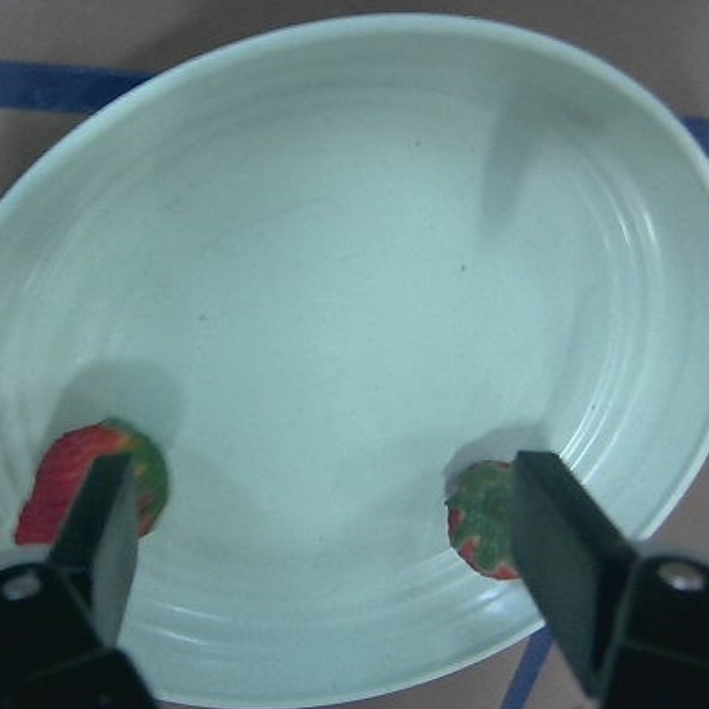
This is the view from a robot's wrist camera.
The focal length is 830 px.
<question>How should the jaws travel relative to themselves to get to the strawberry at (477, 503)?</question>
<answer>You'd move 44 millimetres right, 32 millimetres down and 58 millimetres forward.</answer>
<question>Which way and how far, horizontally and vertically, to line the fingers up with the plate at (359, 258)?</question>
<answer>About 10 millimetres right and 37 millimetres up.</answer>
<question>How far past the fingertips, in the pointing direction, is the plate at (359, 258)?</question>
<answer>Close to 44 millimetres.</answer>
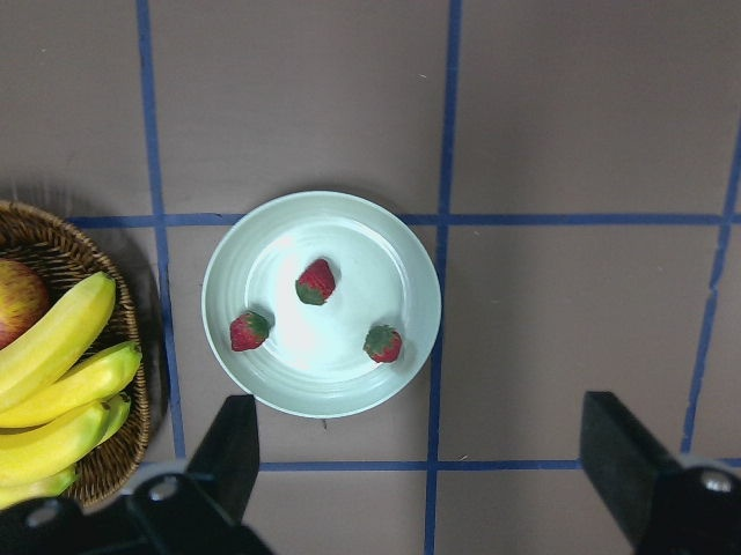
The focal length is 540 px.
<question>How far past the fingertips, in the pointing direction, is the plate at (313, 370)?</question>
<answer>Close to 304 millimetres.</answer>
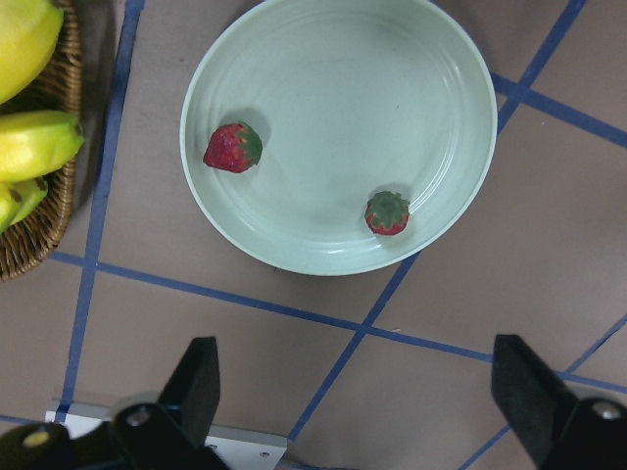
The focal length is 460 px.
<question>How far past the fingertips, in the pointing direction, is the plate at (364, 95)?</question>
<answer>Close to 150 millimetres.</answer>
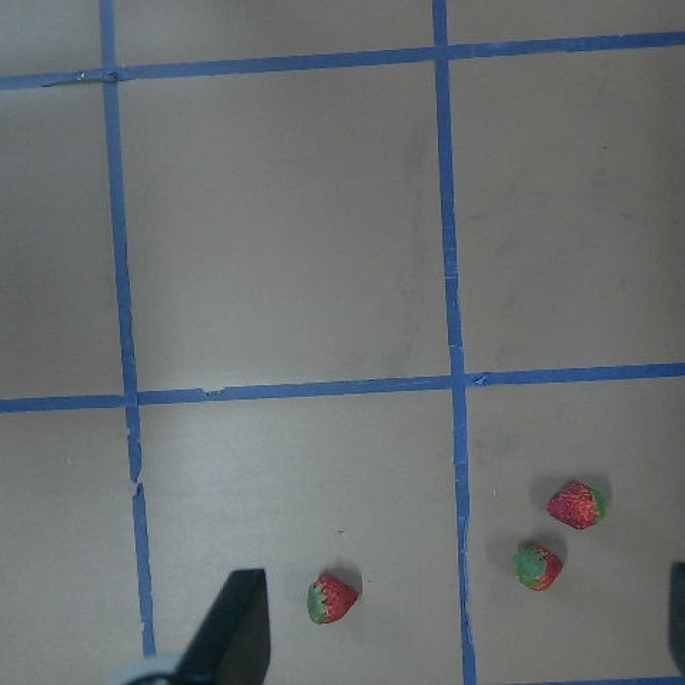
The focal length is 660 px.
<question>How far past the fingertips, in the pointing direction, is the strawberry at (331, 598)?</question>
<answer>Close to 300 millimetres.</answer>
